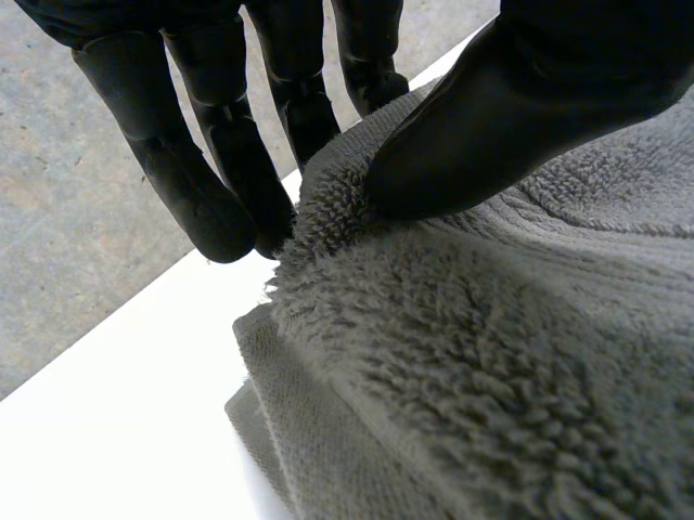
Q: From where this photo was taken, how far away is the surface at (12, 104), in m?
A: 0.418 metres
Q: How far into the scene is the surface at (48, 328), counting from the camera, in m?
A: 0.458 metres
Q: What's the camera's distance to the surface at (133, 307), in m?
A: 0.470 metres
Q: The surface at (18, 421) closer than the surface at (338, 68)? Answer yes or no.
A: yes
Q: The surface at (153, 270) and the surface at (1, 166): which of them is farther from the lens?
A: the surface at (153, 270)
